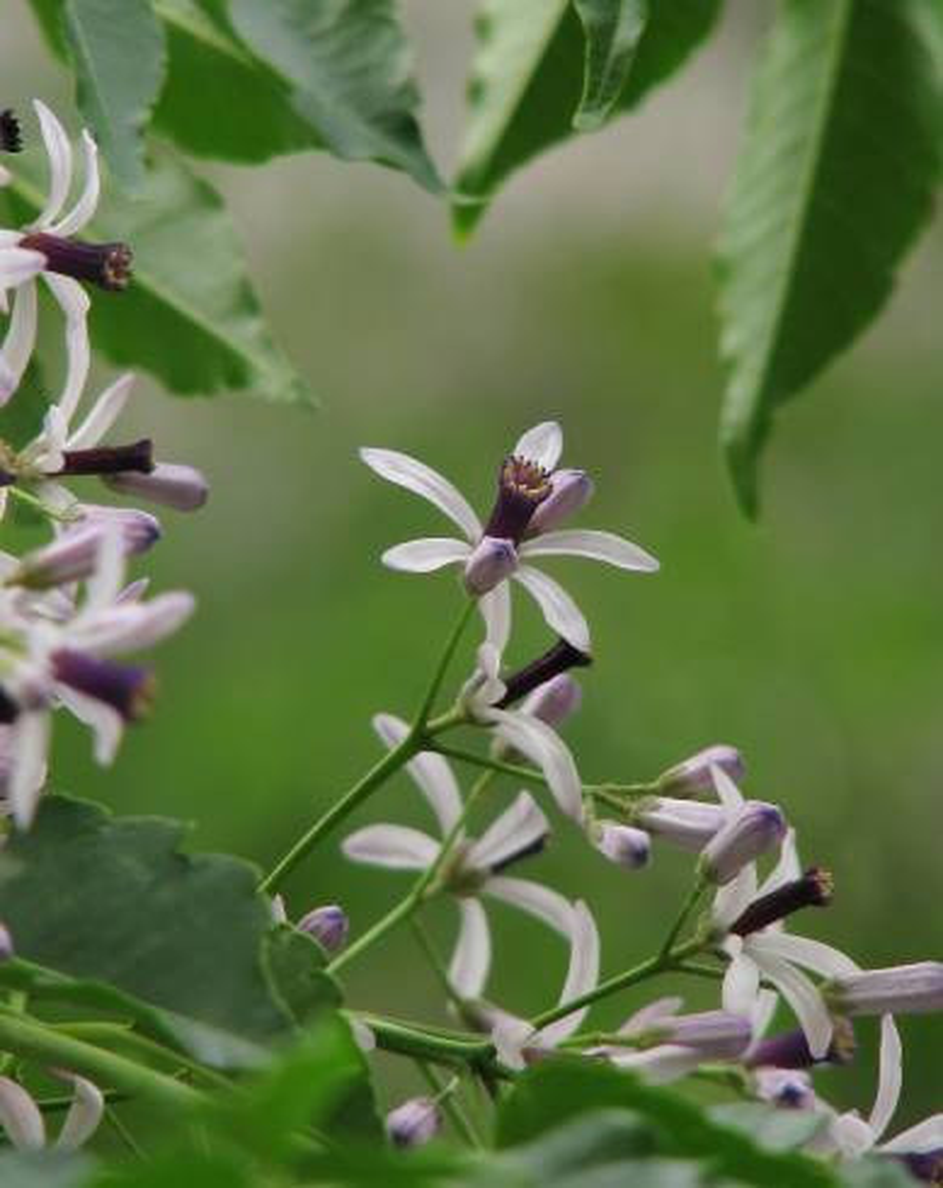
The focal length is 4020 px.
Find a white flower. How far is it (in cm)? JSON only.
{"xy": [507, 534], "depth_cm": 25.5}
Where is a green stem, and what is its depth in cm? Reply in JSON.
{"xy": [376, 767], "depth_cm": 25.7}
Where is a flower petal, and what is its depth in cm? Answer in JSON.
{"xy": [575, 975], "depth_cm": 26.2}
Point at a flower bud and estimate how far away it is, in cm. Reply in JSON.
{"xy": [86, 549], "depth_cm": 22.2}
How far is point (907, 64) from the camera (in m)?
0.31
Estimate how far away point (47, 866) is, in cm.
23.1
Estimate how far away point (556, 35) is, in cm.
30.3
